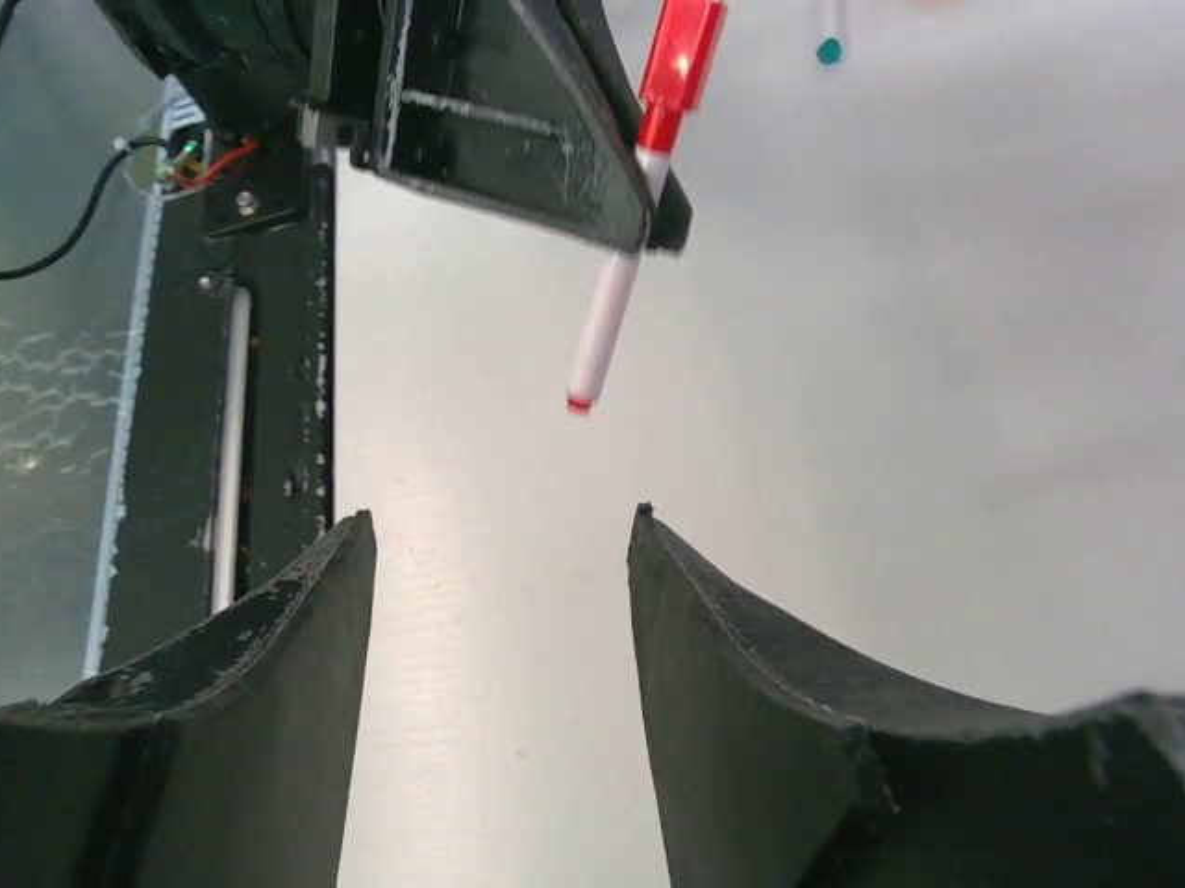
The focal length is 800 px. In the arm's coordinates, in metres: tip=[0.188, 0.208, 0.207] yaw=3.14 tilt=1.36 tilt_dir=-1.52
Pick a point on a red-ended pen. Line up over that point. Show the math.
Red-ended pen: pixel (682, 93)
Spot straight below the gripper: (631, 698)
Error right in the picture ≈ 0.043 m
Error up in the picture ≈ 0.100 m
Picture right, in the arm's axes = (cos(yaw), sin(yaw)) = (cos(3.14), sin(3.14)) = (-1.000, 0.002)
Picture up, in the arm's axes = (-sin(yaw), cos(yaw)) = (-0.002, -1.000)
Move = error right · picture right + error up · picture up = 0.043 · (-1.000, 0.002) + 0.100 · (-0.002, -1.000) = (-0.043, -0.100) m
Goal = tip + move = (0.188, 0.208) + (-0.043, -0.100) = (0.145, 0.108) m
Distance to move = √((-0.043)² + (-0.100)²) = 0.109 m
Lined up to begin with (within 0.02 m)? 0.109 ≥ 0.02, so no
